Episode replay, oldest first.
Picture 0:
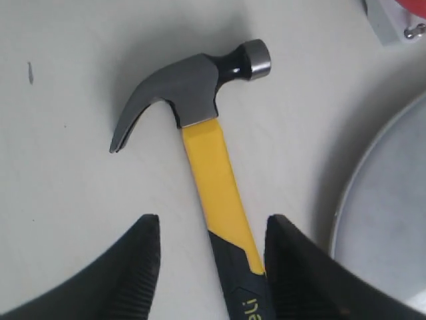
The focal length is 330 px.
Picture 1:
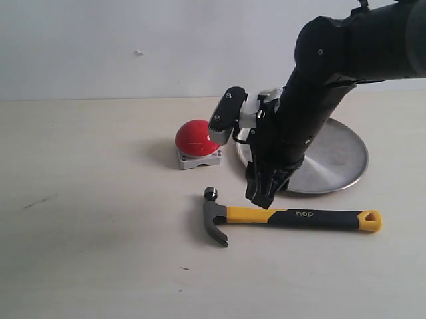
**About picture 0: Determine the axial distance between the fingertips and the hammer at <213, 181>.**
3.1 inches

